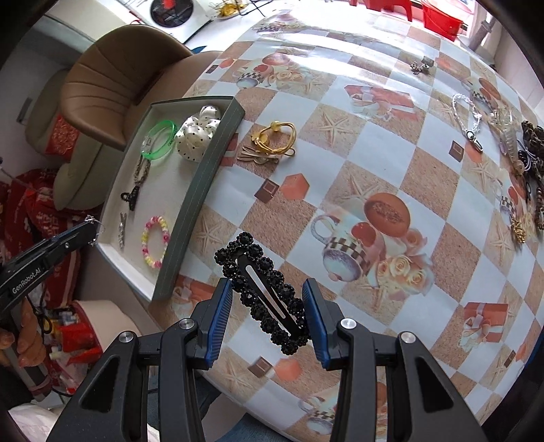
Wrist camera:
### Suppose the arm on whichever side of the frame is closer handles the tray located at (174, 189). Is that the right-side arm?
no

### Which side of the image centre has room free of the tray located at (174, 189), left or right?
right

